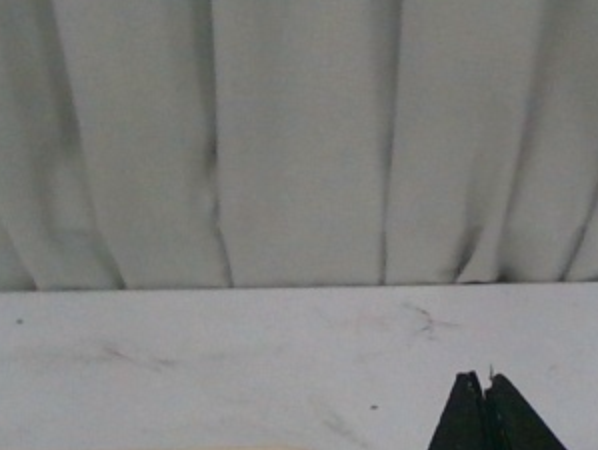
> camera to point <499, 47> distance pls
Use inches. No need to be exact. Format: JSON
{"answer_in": 15}
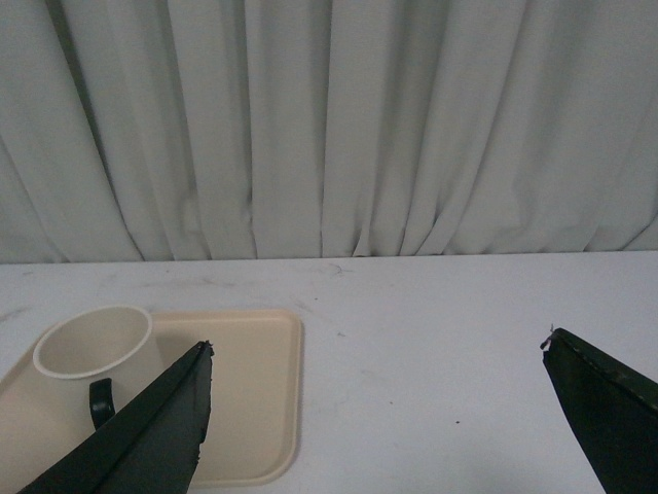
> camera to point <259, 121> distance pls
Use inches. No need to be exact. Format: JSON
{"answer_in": 19}
